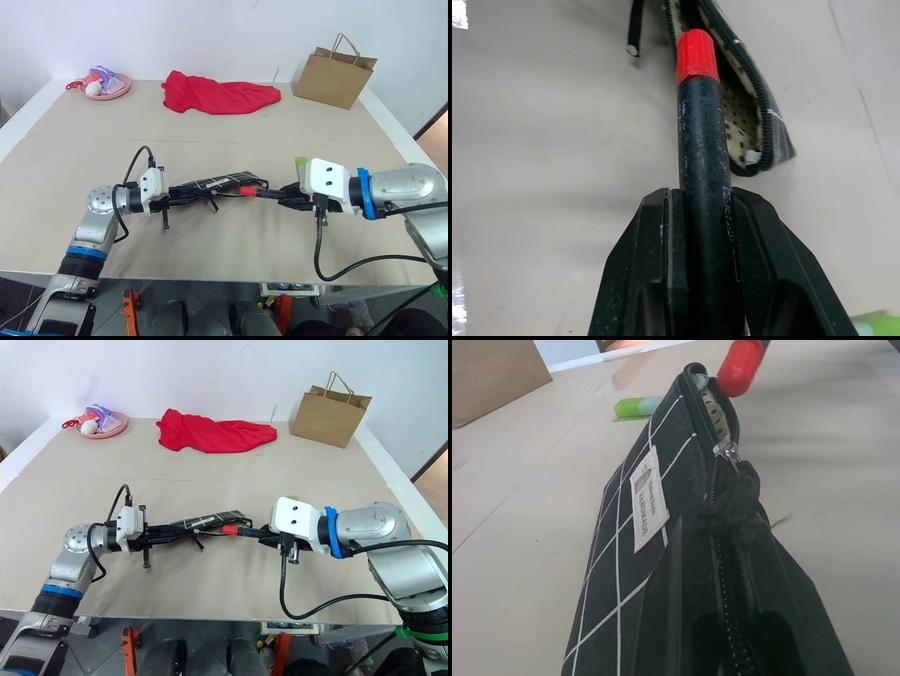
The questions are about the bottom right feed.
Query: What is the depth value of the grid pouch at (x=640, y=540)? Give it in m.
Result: It's roughly 0.141m from the lens.
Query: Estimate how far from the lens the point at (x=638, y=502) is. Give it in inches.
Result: 6.3in, roughly.
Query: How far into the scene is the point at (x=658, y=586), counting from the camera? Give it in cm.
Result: 6.8cm, roughly.
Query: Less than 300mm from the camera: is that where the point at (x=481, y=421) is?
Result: No
